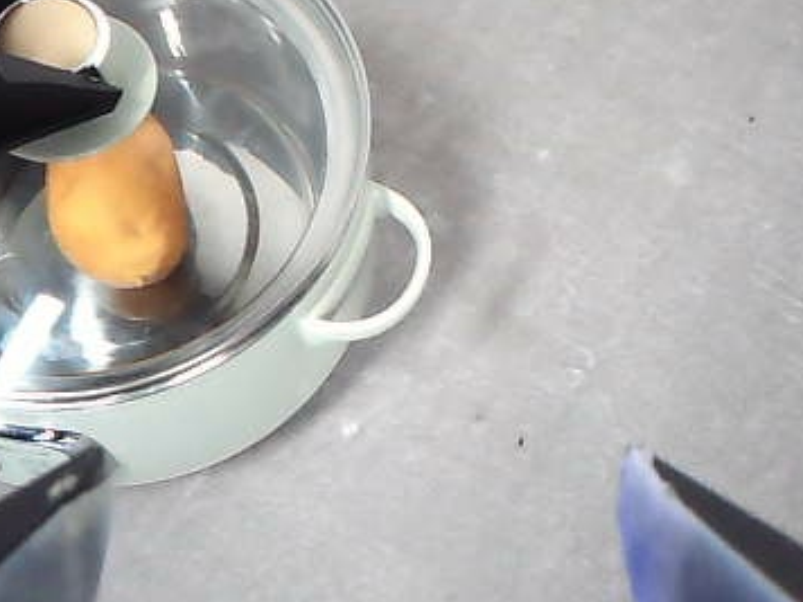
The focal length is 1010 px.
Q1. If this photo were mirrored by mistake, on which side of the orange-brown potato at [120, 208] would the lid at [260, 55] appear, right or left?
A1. left

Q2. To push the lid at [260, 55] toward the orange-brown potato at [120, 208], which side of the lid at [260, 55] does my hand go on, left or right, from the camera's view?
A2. right

